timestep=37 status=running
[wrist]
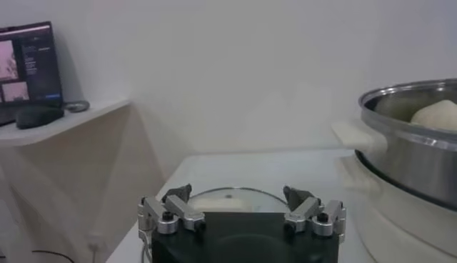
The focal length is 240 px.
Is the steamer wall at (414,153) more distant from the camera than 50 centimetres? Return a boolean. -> false
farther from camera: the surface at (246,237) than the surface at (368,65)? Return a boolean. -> false
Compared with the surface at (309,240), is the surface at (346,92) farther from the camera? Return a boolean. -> true
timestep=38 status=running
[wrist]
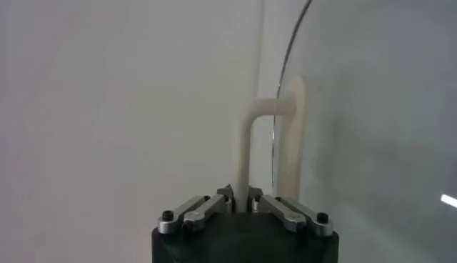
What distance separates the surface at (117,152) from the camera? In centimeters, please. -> Somewhere near 56.3 centimetres.
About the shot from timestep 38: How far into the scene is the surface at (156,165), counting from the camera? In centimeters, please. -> Looks like 57.6 centimetres.
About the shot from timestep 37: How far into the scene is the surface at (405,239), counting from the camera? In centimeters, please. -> Somewhere near 26.1 centimetres.
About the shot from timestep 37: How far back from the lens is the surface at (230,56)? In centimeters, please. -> Close to 68.1 centimetres.
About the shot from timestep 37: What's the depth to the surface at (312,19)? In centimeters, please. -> Approximately 61.3 centimetres.
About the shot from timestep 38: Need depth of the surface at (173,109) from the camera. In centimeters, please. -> The depth is 53.6 centimetres.
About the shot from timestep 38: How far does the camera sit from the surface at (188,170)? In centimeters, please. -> 58.2 centimetres from the camera.
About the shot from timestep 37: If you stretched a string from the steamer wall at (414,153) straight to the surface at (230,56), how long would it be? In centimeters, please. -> They're about 54.6 centimetres apart.
